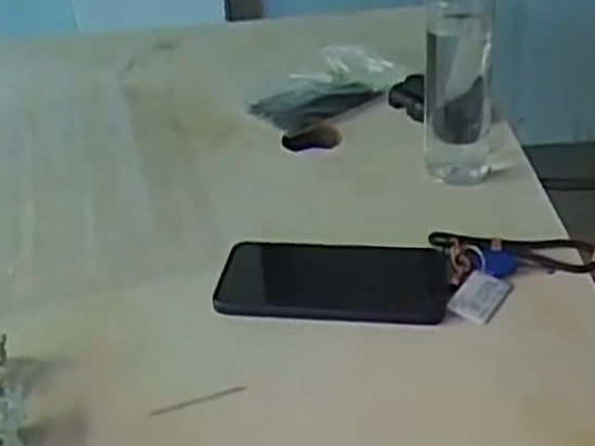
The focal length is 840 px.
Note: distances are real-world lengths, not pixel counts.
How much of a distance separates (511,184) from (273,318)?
0.274 meters

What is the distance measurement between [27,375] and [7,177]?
0.261 m

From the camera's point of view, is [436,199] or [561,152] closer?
[436,199]

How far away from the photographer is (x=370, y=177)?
76.9 cm

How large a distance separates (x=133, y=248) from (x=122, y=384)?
15.0 cm

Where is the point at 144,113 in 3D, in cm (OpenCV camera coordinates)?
(-16.0, -11.5, 88.7)

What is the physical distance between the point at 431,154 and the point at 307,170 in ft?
0.385

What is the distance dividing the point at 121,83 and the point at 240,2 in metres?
1.187

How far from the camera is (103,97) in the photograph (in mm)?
891

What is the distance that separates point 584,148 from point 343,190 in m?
2.009

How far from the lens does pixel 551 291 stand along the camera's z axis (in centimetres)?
60.3

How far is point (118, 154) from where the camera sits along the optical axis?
79.0 centimetres

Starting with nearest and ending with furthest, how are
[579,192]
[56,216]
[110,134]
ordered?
[56,216] < [110,134] < [579,192]

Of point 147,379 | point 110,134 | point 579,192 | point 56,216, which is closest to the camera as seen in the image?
point 147,379

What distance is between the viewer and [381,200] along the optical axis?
0.771m

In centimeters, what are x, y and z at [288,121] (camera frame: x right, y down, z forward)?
(-0.9, -10.2, 85.1)

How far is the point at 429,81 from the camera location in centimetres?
75.7

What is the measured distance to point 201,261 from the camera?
703 millimetres

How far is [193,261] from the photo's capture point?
0.696 m

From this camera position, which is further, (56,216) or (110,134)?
(110,134)

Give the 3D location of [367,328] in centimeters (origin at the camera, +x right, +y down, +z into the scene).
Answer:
(4.9, 7.3, 58.3)

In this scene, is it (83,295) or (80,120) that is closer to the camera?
(83,295)

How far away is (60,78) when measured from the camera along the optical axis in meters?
0.936
